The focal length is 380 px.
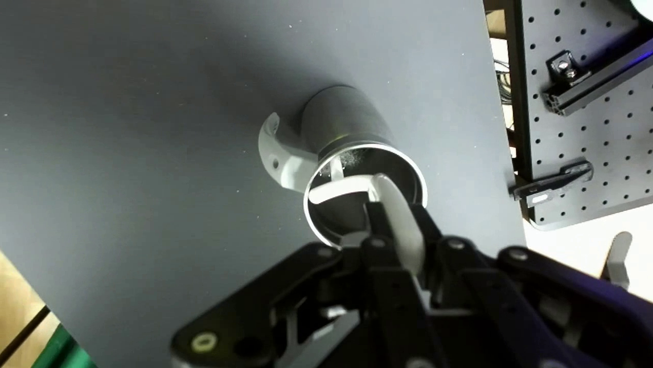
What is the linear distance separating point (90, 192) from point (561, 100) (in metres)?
0.597

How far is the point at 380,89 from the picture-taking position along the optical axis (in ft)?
1.504

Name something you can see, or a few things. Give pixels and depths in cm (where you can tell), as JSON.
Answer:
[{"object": "flask", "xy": [341, 115]}, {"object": "white brush", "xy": [401, 220], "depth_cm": 14.7}, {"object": "perforated metal board", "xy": [588, 138], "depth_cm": 49.7}]

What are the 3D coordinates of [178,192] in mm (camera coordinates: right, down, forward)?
(-195, 12, 498)

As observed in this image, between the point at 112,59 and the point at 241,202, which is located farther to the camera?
the point at 241,202

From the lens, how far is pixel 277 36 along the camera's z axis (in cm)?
42.9

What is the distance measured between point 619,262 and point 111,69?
1.856 metres

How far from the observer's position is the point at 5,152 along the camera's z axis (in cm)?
46.5

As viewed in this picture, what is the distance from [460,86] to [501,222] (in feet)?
0.693

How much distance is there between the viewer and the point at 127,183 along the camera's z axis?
1.606 feet

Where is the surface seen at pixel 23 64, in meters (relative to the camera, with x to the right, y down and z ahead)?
(-0.342, -0.135, 0.428)

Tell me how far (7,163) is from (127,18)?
9.55 inches

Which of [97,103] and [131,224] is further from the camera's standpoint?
[131,224]

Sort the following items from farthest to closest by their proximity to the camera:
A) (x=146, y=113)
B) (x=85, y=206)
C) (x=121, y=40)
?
(x=85, y=206), (x=146, y=113), (x=121, y=40)

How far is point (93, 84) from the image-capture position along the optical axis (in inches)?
17.33

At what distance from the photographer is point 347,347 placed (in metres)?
0.085

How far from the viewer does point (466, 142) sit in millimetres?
491

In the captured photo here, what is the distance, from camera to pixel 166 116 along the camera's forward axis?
1.505ft
